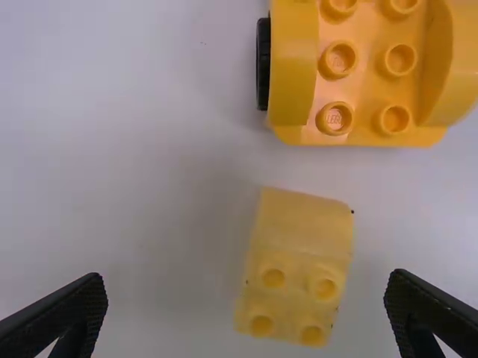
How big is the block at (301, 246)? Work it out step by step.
Actual size ~ 4.8 cm
Edge pixels: (281, 339), (312, 196)
Apparent size = sqrt((312 - 281)**2 + (339 - 196)**2) = 146 px
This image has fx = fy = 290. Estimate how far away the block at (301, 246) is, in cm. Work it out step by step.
Distance = focal length * actual size / apparent size = 290 * 4.8 / 146 = 9.5 cm
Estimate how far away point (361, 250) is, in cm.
11.1
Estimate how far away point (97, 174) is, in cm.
10.7
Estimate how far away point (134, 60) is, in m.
0.10
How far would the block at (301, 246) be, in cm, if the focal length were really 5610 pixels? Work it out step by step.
Distance = focal length * actual size / apparent size = 5610 * 4.8 / 146 = 184.4 cm
